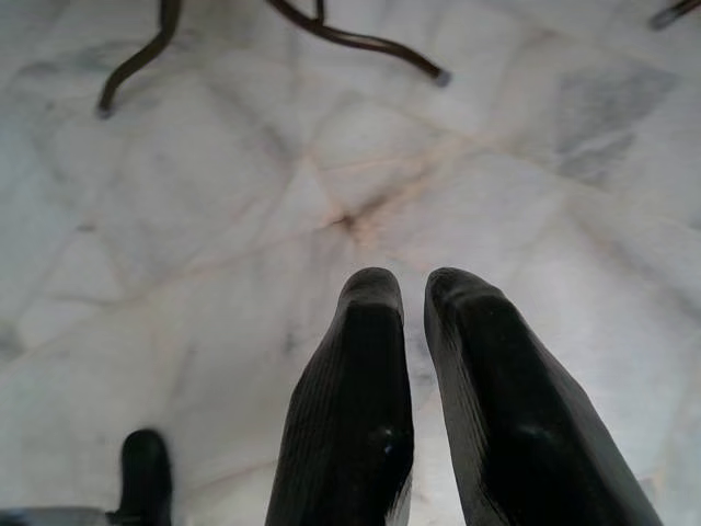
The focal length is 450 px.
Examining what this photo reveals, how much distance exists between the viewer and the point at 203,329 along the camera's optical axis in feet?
2.306

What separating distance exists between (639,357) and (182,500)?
0.684 metres

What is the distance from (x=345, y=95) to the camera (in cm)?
80.2

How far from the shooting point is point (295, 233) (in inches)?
28.77

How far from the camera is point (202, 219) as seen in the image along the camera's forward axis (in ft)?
2.547

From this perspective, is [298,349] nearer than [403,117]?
Yes

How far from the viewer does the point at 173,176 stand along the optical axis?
0.808 m

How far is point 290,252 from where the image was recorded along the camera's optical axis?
0.721 meters

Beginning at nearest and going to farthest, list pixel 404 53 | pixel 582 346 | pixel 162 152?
pixel 582 346 → pixel 404 53 → pixel 162 152

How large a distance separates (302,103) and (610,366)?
660mm

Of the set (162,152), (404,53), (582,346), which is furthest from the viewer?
(162,152)

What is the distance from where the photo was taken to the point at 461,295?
7.6 centimetres

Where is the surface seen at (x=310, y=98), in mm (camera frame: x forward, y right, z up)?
(809, -74, 298)

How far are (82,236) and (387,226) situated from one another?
1.844 ft

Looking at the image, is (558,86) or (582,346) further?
(558,86)

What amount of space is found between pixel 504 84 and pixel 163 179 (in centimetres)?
64.5

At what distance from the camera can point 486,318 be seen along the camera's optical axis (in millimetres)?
69

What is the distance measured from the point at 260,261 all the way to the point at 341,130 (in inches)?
10.76

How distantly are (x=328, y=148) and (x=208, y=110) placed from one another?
25.1 centimetres

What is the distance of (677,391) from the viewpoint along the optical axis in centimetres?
60.2

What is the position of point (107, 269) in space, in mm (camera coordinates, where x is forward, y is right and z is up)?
(783, -434, -16)

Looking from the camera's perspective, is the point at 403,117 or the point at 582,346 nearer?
the point at 582,346

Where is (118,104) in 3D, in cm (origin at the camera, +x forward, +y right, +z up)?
(85.6, -45.4, 30.4)
